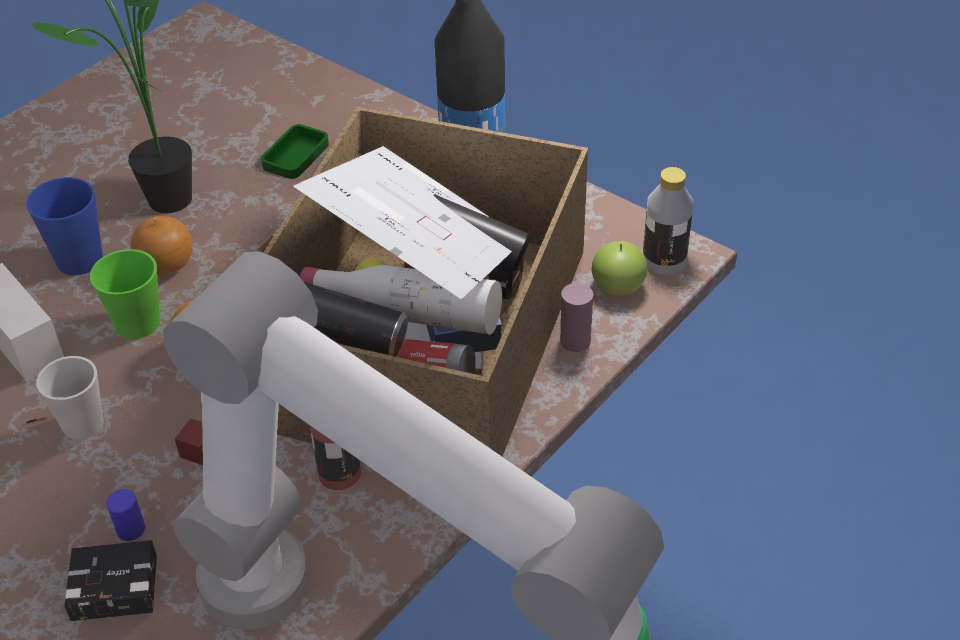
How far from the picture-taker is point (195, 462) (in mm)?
1499

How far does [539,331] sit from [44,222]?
0.627 metres

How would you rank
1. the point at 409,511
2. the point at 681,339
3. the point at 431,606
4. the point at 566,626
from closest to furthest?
the point at 566,626 → the point at 409,511 → the point at 431,606 → the point at 681,339

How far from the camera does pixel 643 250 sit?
1709 mm

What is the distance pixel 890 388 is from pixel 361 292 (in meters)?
1.601

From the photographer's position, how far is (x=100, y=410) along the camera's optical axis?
152.3cm

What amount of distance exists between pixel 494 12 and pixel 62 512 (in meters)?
2.629

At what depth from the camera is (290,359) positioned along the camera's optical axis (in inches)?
40.74

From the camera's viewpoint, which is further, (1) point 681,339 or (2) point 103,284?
(1) point 681,339

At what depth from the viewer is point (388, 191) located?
1.524 metres

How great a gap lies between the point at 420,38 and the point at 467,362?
239.7cm

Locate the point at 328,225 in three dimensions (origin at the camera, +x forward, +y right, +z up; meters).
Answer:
(1.656, -0.188, 0.117)

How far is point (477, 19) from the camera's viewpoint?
163.1cm

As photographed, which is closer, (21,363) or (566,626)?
(566,626)

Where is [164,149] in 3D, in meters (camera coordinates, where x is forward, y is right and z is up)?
(1.785, -0.421, 0.228)

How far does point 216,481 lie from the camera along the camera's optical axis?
120.2cm

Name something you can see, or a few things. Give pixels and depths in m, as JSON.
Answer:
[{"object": "tray", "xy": [295, 151], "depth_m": 1.894}, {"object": "cup", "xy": [133, 305], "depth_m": 1.591}]

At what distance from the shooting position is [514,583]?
1.006 metres
